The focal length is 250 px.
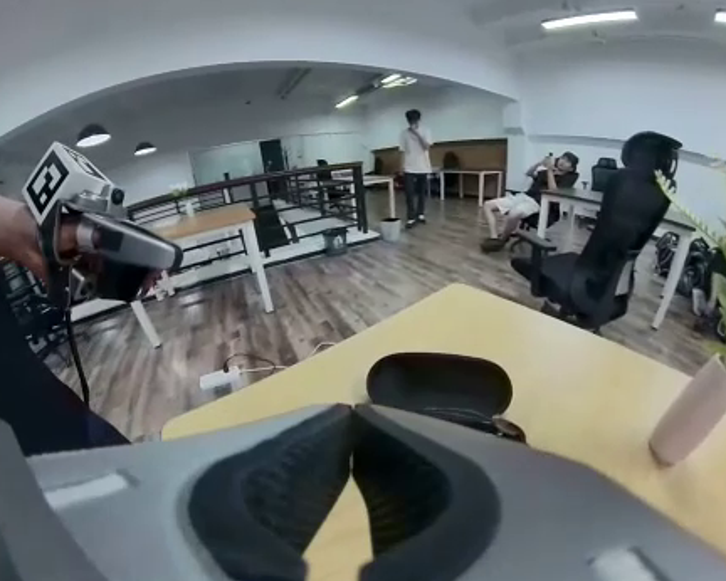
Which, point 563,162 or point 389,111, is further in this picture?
point 389,111

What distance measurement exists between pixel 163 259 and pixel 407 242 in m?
3.132

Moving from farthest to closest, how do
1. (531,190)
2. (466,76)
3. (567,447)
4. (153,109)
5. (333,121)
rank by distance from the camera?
(333,121) → (153,109) → (466,76) → (531,190) → (567,447)

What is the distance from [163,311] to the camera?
78.36 inches

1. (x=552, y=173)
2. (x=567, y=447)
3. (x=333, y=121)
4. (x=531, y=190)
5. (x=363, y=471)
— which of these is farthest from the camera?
(x=333, y=121)

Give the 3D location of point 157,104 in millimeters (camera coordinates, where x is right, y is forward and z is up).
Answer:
(-4324, 3605, 3874)

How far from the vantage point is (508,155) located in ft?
15.244

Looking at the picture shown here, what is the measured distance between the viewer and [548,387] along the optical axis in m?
0.297

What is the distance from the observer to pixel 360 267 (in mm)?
2577

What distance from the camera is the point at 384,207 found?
4.822 metres

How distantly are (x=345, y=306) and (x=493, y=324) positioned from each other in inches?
61.44

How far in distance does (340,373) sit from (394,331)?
128 mm

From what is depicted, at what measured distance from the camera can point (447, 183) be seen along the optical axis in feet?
19.700

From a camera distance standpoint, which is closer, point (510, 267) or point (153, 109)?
point (510, 267)

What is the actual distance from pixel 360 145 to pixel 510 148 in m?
3.599

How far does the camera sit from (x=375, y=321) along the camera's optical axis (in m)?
1.754

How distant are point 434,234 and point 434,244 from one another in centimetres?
44.5

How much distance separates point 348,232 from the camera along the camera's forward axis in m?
3.409

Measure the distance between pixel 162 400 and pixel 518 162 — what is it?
20.844 feet

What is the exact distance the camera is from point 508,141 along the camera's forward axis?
4.431 m

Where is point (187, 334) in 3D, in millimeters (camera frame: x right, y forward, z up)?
(-1329, 1680, -352)

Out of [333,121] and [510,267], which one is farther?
[333,121]

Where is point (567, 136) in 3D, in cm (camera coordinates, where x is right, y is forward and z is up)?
(368.8, 337.9, 269.0)
